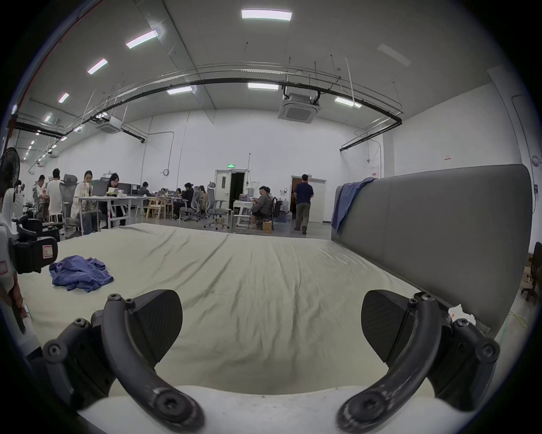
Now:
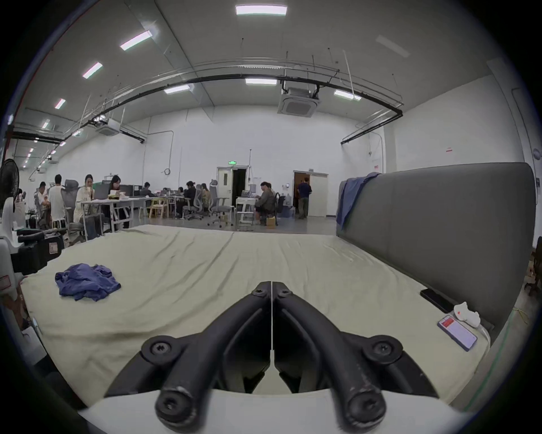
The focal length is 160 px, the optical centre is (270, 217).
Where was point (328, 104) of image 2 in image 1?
[328, 110]
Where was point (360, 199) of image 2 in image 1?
[355, 204]
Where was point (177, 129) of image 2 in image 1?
[178, 130]
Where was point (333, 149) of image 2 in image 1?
[332, 156]
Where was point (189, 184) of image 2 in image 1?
[187, 185]
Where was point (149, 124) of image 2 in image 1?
[150, 124]
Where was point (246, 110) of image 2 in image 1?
[247, 114]
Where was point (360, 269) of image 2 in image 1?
[353, 273]
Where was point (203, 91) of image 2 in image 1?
[205, 93]
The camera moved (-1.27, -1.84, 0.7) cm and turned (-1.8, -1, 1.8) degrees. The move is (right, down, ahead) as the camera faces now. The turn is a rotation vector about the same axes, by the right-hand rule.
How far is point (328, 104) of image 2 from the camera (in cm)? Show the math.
Match in image 1: (328, 110)
Lens distortion: too large to triangulate
Depth ≈ 581.1 cm
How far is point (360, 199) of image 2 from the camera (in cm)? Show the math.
Match in image 1: (355, 204)
Lens distortion: too large to triangulate
Depth ≈ 100.6 cm
